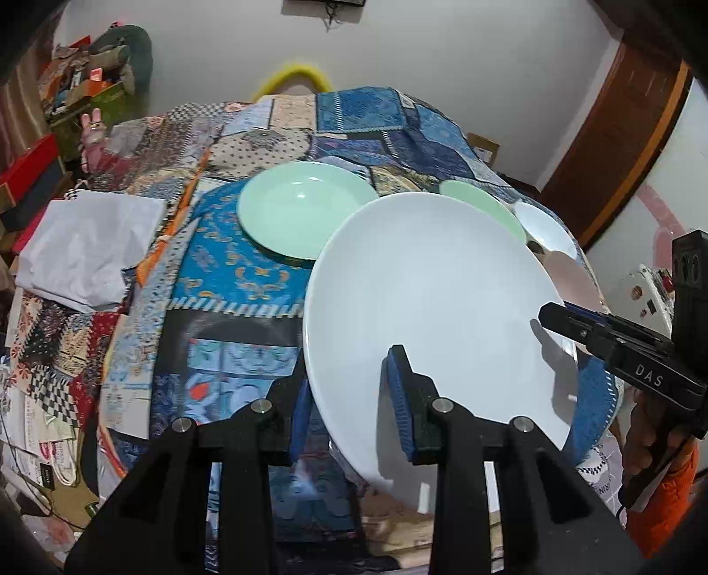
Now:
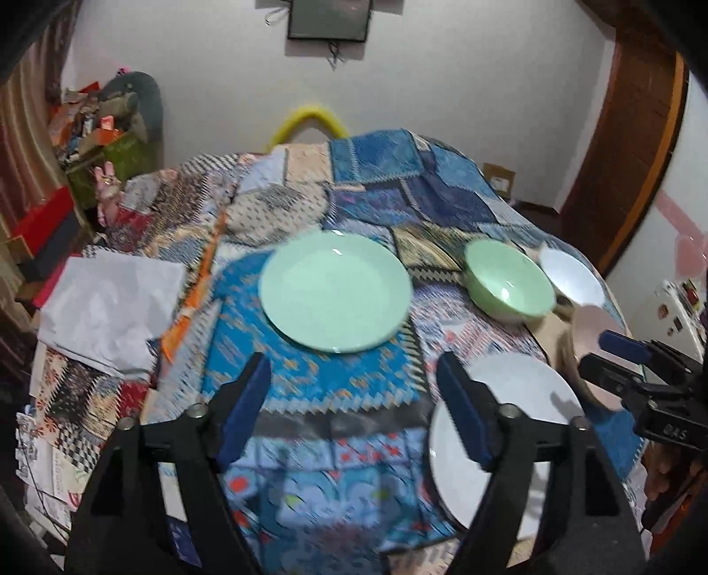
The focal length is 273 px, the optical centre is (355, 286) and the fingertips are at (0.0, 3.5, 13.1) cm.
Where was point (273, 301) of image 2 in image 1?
[250, 216]
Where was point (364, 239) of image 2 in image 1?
[342, 169]
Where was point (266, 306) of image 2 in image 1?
[243, 220]
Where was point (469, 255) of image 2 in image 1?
[442, 190]
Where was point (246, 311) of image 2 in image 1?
[223, 225]
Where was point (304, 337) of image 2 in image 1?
[278, 246]
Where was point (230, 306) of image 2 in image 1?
[207, 220]
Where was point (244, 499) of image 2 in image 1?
[204, 407]
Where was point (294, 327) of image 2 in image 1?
[269, 238]
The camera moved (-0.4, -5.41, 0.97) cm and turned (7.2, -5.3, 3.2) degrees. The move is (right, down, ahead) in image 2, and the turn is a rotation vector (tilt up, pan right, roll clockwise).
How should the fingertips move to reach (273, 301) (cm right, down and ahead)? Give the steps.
Match in image 1: (250, 216)
Lens distortion: too large to triangulate
Depth by eye ≈ 29.8 cm
Right of the camera ≈ -9.2 cm
Down from the camera ≈ 1.8 cm
Offset = (right, down, depth) - fingertips = (-9.2, 1.8, 29.8) - (0.0, 3.5, 13.1) = (-9.2, -1.7, 16.7) cm
Would closing now pinch that exact spot? no
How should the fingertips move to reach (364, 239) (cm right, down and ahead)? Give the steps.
Match in image 1: (342, 169)
Lens distortion: too large to triangulate
Depth by eye ≈ 37.8 cm
Right of the camera ≈ 1.4 cm
Down from the camera ≈ -6.6 cm
Offset = (right, down, depth) - fingertips = (1.4, -6.6, 37.8) - (0.0, 3.5, 13.1) = (1.4, -10.1, 24.7) cm
Would closing now pinch that exact spot? no
